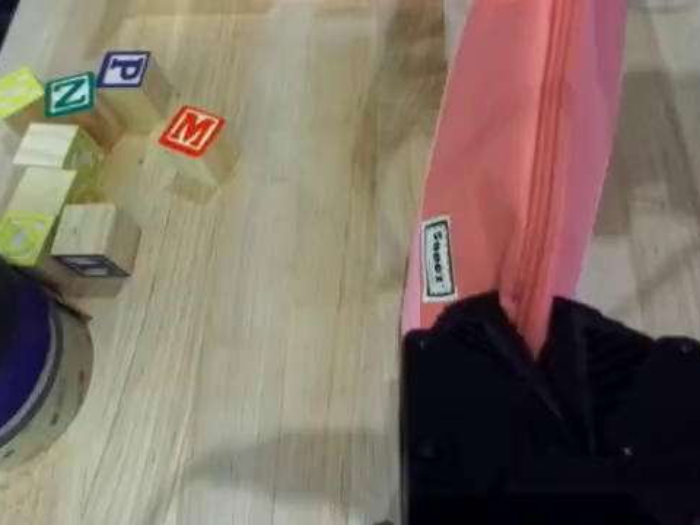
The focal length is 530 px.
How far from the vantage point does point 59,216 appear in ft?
0.976

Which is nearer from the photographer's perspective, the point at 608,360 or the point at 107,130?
the point at 608,360

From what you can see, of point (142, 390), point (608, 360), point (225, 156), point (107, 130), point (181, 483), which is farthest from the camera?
point (107, 130)

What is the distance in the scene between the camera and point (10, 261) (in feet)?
0.943

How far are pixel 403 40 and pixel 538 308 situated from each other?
0.267 meters

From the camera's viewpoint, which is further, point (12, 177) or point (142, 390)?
point (12, 177)

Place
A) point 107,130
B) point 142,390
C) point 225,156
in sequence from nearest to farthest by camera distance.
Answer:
point 142,390, point 225,156, point 107,130

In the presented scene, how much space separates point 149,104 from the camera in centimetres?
33.8

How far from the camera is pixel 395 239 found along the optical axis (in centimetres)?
29.7

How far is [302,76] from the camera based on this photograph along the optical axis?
13.98 inches

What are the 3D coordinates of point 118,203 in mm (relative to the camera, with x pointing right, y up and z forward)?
(-138, 35, 331)

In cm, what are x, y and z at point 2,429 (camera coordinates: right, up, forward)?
(-15.5, -7.5, 24.9)

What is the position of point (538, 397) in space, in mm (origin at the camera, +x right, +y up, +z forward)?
(42, -30, 115)

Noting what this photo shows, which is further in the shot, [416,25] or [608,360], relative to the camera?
[416,25]

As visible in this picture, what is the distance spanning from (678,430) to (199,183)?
0.288 meters

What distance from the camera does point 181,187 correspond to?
1.082 ft

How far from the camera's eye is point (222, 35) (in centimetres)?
37.9

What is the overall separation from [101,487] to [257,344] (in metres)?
0.097

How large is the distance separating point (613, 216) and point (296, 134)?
0.194 m

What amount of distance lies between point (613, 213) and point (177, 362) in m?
0.249

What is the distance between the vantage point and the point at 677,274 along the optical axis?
0.267 meters

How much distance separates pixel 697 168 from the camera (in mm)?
291

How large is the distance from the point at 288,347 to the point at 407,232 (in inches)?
3.58
